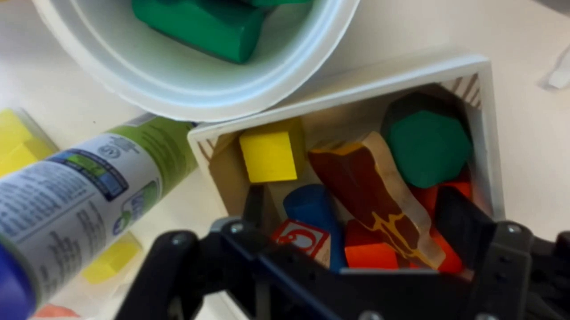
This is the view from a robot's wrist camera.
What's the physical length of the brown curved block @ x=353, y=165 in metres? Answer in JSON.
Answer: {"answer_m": 0.081}
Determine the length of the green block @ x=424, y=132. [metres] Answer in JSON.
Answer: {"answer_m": 0.048}
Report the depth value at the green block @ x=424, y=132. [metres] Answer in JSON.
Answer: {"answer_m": 0.153}
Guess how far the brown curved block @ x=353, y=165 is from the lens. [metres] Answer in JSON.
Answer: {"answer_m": 0.164}
